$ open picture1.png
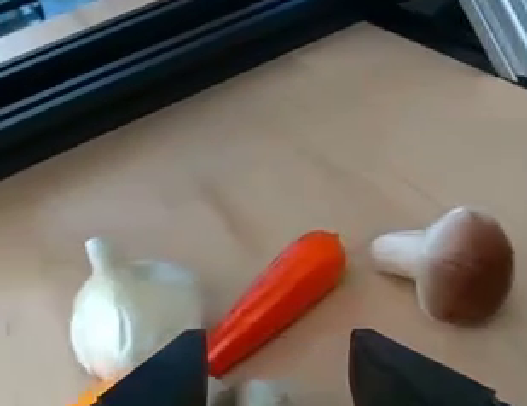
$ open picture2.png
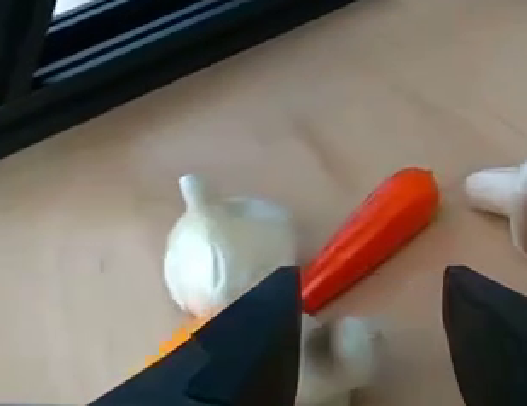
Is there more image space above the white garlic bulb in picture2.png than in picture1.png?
No.

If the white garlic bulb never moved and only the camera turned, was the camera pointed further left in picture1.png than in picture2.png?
No.

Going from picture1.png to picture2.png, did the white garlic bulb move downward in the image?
No.

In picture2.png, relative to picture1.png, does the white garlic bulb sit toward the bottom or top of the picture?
Top.

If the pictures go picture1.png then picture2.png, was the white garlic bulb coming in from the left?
Yes.

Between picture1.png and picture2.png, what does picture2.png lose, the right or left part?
Right.

